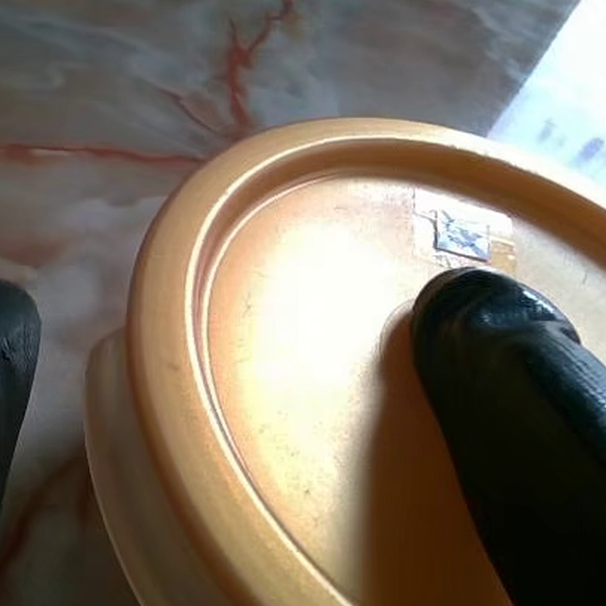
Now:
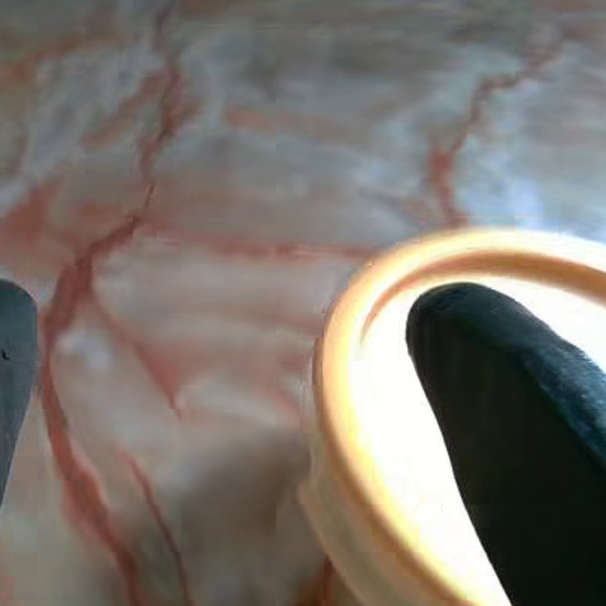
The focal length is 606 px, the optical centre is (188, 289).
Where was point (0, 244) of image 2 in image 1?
out of view
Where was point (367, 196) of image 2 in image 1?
[142, 90]
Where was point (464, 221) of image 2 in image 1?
[253, 123]
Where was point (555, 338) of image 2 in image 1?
on the gripper
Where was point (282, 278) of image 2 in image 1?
[6, 187]
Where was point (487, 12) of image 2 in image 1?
out of view
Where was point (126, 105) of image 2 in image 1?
out of view
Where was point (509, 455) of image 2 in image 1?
on the gripper
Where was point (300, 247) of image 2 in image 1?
[40, 148]
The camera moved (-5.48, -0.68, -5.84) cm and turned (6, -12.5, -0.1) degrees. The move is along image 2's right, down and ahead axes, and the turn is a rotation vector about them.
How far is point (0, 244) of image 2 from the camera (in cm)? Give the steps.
Match in image 1: out of view, so can't triangulate
Depth by eye ≈ 27.1 cm
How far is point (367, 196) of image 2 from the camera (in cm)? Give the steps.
Match in image 1: (142, 90)
Lens distortion: small
With the camera's turn undone = (142, 90) rotated by (-6, 12.5, 0.1) degrees = (275, 157)
Disparity in x = 275 - 367 = -92 px
Pixels from centre = 275 - 188 = 87 px
Depth = (focal length × move right - pixels from centre × move ahead) / disparity = (606 × (-5.48) - 87 × (-5.84)) / (-92) = (-3320.88 - (-508.08)) / (-92) = -2812.8 / (-92) = 30.6 cm
